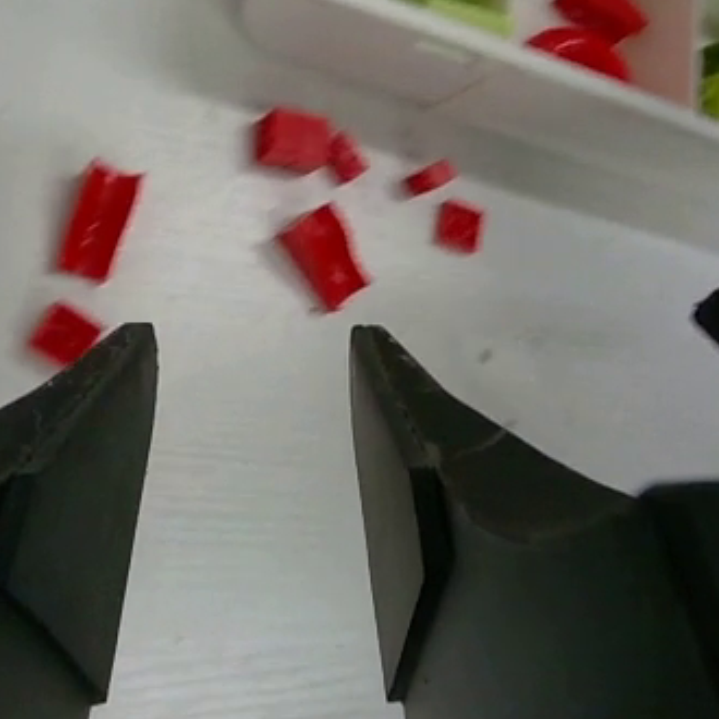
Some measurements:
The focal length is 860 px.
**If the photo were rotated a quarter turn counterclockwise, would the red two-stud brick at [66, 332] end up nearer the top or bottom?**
Bottom

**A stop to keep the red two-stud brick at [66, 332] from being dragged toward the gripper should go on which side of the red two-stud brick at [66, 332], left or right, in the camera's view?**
Right

